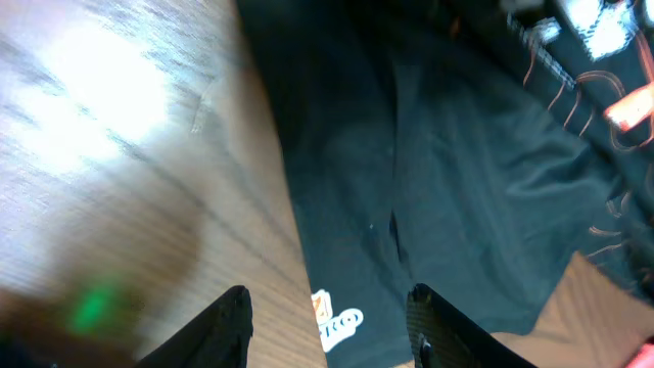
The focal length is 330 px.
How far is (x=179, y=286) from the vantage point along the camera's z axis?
0.158m

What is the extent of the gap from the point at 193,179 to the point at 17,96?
58mm

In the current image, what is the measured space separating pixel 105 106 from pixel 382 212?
0.125 m

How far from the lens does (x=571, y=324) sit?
28.0 centimetres

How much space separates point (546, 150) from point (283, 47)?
158 millimetres

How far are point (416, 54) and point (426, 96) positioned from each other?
20 millimetres

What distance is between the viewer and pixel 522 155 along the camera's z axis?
0.602 feet

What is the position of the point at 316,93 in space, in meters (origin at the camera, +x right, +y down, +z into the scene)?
(-0.005, -0.035, 0.129)

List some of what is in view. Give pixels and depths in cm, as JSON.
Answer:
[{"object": "small logo", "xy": [335, 319], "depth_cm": 19.8}]

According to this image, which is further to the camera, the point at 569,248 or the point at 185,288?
the point at 569,248

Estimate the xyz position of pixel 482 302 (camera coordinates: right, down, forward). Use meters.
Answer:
(0.108, 0.082, 0.232)

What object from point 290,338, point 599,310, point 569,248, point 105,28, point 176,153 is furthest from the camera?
point 599,310

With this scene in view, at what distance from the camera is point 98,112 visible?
0.111m

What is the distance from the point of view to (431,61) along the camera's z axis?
0.450 ft

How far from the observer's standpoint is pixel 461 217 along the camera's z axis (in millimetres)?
190

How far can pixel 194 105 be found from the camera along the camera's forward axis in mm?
118

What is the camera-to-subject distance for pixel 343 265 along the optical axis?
7.02 inches

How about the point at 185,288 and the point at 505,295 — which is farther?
the point at 505,295
